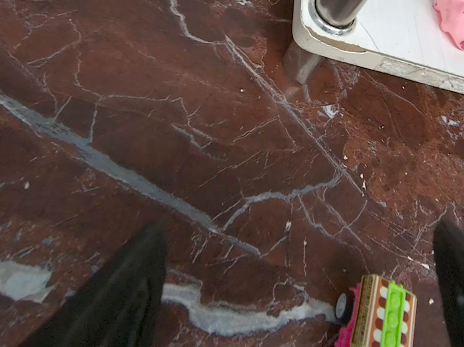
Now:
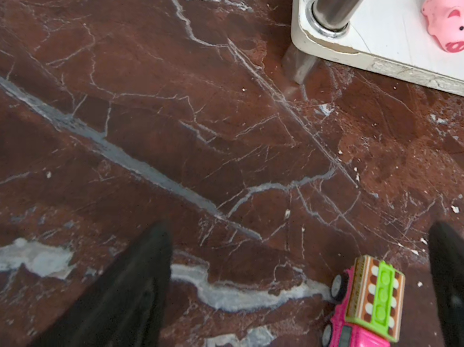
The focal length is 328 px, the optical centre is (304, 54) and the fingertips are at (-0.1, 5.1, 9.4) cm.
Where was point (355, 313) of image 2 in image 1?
[362, 340]
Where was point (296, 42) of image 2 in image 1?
[298, 39]
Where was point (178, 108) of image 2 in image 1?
[170, 111]
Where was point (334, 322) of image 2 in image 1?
[338, 346]
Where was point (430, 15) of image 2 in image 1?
[444, 11]
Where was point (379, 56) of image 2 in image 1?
[388, 55]
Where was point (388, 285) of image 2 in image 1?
[398, 308]
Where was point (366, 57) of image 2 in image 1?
[375, 55]
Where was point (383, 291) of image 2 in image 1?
[393, 316]
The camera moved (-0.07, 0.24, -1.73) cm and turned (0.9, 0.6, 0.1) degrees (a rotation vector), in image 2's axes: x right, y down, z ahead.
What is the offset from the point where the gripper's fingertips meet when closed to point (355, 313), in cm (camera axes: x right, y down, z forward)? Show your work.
Same point in image 1: (362, 340)
Lens distortion: small
Without the rotation = (362, 340) rotated by (-0.9, -0.6, -0.1) degrees = (360, 349)
Disparity in y = 349 - 313 = 36 px
Pixels from centre = 349 - 54 = 295 px
Depth = (focal length * move down - pixels from centre * move ahead) / disparity = (328 * 0.24 - 295 * (-1.73)) / 36 = (78.72 - (-510.35)) / 36 = 589.07 / 36 = 16.4 cm
Right of the camera ≈ 2.6 cm
Down from the camera ≈ 12.2 cm
From the fingertips = (right, down, depth) - fingertips = (2.6, 12.2, 16.4) - (-0.1, 5.1, 9.4) = (2.7, 7.1, 7.0) cm
Is that point where the fingertips would close? no
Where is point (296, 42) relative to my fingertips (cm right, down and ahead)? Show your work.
Same point in image 1: (298, 39)
Lens distortion: small
Without the rotation = (298, 39) rotated by (-0.9, -0.6, -0.1) degrees = (295, 44)
Disparity in y = 44 - 42 = 2 px, too small to triangulate
Estimated depth ≈ 21.2 cm
Right of the camera = (x - centre x) * depth / focal length = (296 - 304) * 21.2 / 328 = -0.5 cm
Down from the camera = (y - centre y) * depth / focal length = (42 - 54) * 21.2 / 328 = -0.8 cm
From the fingertips = (right, down, depth) - fingertips = (-0.5, -0.8, 21.2) - (-0.1, 5.1, 9.4) = (-0.4, -5.9, 11.8) cm
Is that point where the fingertips would close? no
